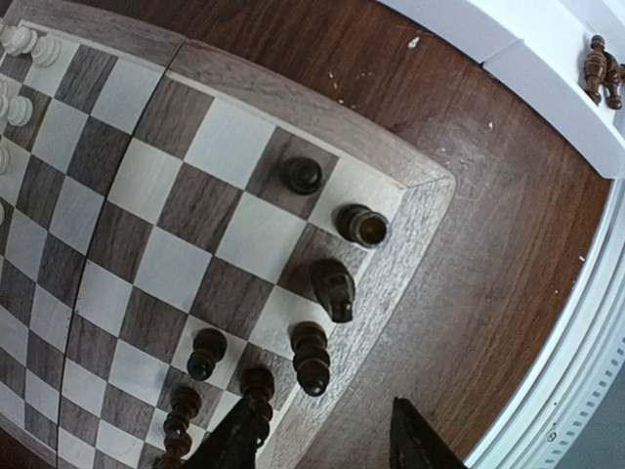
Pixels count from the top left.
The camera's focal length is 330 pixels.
Question: Quick one: is the dark pawn at pixel <209, 344> leftward of the tool tip?
Answer: Yes

Question: What is the depth gap between the gripper fingertips and the dark pawn at pixel <209, 344>, along the approach direction only in cm? No need to be exact. Tell me briefly.
Answer: 4 cm or so.

